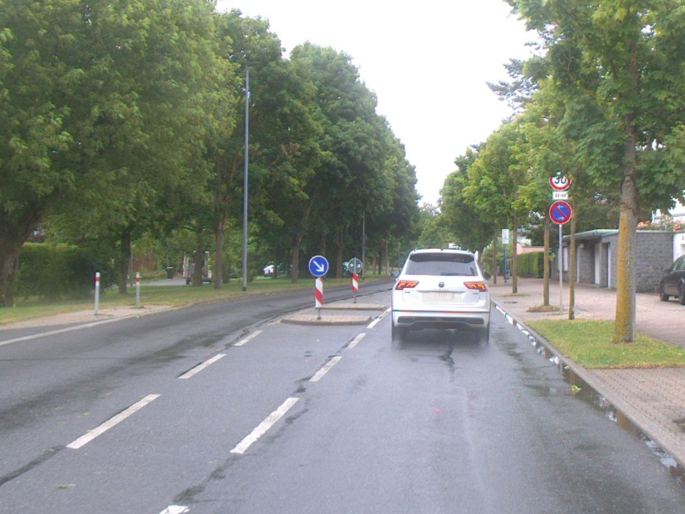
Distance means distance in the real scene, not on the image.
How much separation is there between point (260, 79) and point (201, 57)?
37.9 ft

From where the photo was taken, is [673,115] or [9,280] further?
[9,280]

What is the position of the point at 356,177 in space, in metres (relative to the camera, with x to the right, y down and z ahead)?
(0.77, -4.09, 51.63)

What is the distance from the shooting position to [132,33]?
2725 centimetres

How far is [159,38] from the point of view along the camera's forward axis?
1110 inches

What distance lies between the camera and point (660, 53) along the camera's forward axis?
48.1 ft

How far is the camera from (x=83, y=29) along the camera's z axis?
88.9ft

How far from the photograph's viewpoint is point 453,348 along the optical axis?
1615cm

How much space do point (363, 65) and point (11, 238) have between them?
78.7 ft

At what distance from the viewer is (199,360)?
1402 cm

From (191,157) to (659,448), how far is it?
3161 centimetres

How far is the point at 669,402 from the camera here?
31.7 ft

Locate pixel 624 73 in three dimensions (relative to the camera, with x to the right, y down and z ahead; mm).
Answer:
(4344, -2700, 14382)

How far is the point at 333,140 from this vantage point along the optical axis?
4859 centimetres

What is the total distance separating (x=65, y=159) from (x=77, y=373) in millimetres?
18550

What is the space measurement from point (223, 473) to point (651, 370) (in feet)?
24.0

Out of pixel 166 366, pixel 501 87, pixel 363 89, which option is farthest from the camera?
pixel 501 87

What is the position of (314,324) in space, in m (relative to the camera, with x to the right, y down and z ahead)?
(-0.60, 1.39, 20.73)

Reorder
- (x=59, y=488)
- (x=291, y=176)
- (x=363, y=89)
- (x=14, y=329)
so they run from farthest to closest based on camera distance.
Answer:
(x=363, y=89)
(x=291, y=176)
(x=14, y=329)
(x=59, y=488)

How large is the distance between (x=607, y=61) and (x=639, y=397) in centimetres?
666

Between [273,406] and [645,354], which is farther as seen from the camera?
[645,354]

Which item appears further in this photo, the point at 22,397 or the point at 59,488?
the point at 22,397

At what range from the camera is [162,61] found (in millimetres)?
29241
